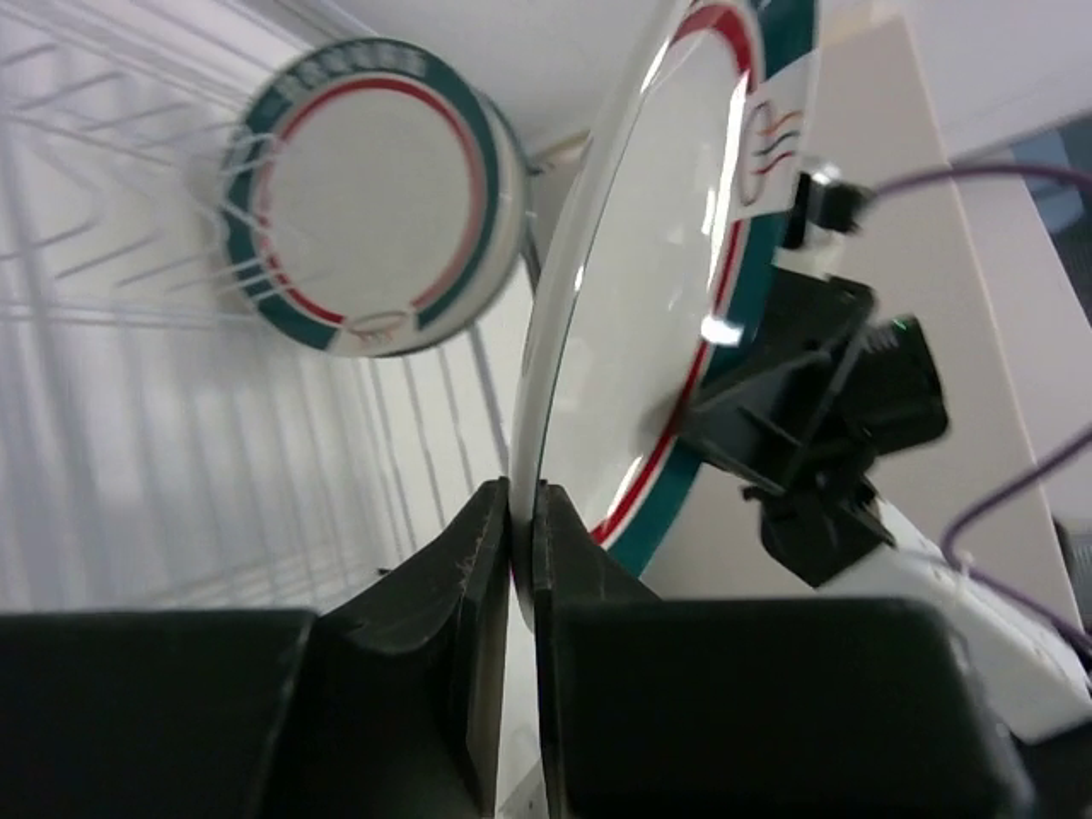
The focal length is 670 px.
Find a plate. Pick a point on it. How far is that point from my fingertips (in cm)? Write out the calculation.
Where the fingertips would meet: at (522, 493), depth ~ 14.9 cm
Plate: at (372, 209), depth ~ 45.2 cm
Forward = object depth - fingertip depth = 45.2 - 14.9 = 30.3 cm
Right of the fingertips ~ -11.5 cm
Down from the fingertips ~ -15.5 cm
Distance = sqrt(forward**2 + right**2 + down**2) = sqrt(30.3**2 + (-11.5)**2 + (-15.5)**2) = 35.9 cm
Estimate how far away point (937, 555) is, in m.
0.428
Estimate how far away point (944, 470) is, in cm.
82.6
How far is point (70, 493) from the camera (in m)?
0.326
